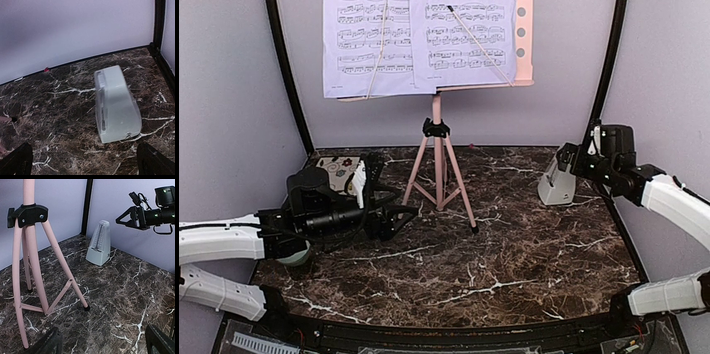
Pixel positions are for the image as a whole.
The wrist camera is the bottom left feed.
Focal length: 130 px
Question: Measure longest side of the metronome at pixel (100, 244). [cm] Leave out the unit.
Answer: 20.8

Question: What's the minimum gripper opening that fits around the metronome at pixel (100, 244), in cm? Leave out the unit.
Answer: 9.8

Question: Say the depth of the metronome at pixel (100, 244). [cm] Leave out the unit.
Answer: 56.0

